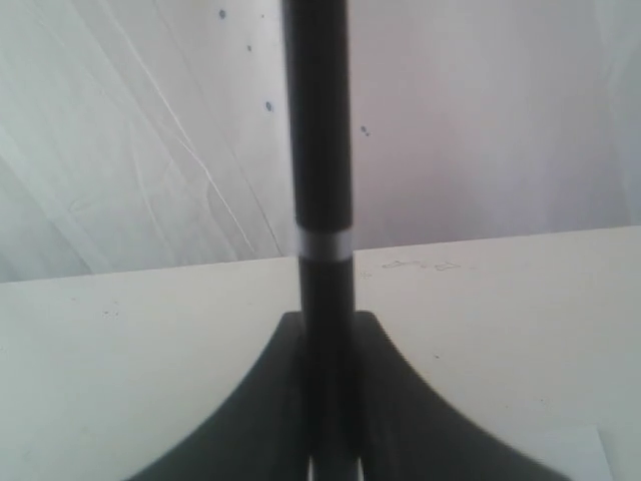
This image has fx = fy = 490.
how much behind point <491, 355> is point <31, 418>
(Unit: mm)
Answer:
139 mm.
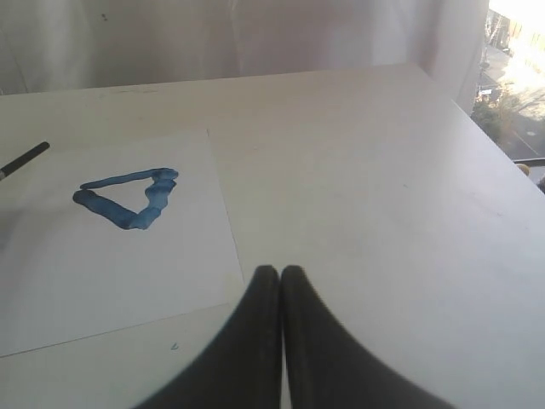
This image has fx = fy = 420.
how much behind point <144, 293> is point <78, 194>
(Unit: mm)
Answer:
119 mm.
